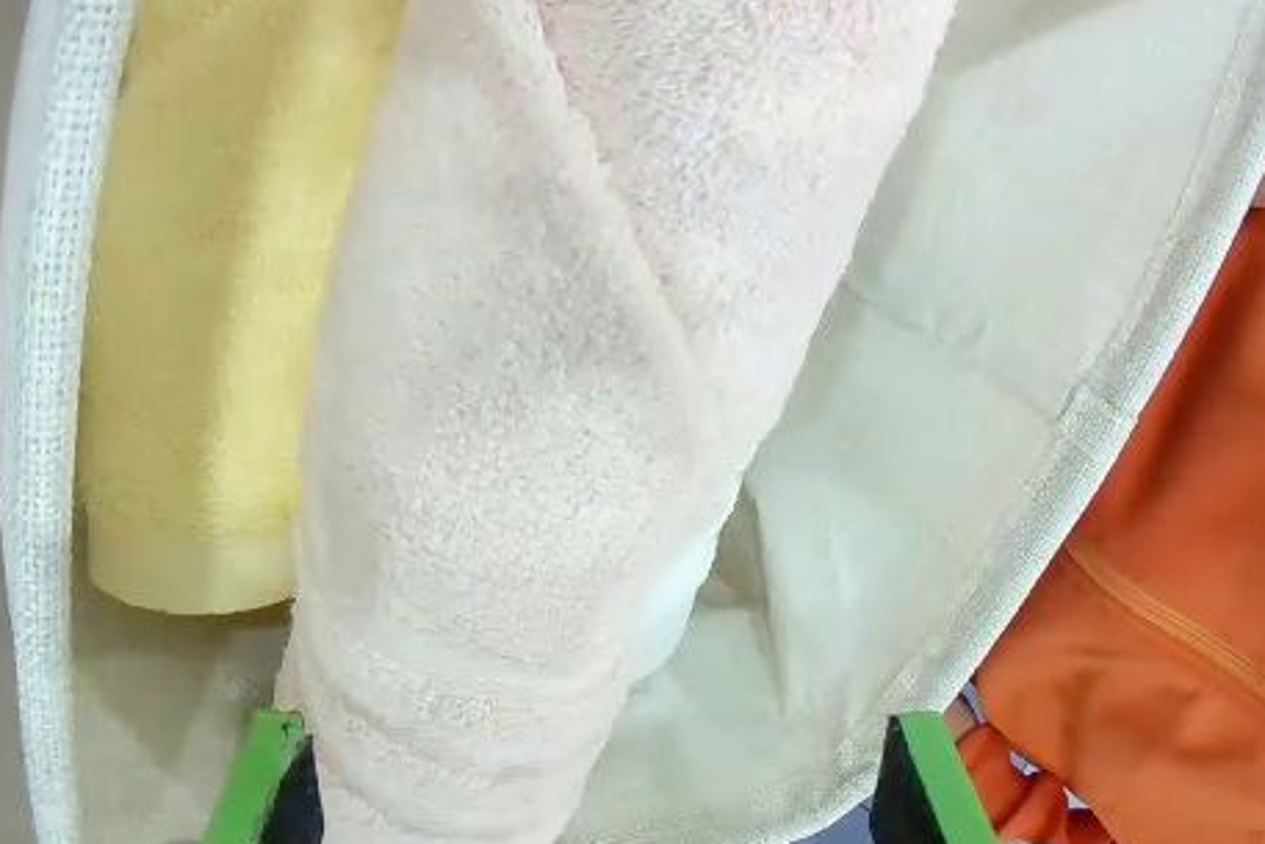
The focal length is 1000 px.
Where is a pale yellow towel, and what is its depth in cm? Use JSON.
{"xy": [225, 228], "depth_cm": 16.1}
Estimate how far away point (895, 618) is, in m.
0.27
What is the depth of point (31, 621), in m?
0.11
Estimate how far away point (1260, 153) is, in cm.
18.0
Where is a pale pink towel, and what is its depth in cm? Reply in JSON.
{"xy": [585, 338], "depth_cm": 12.9}
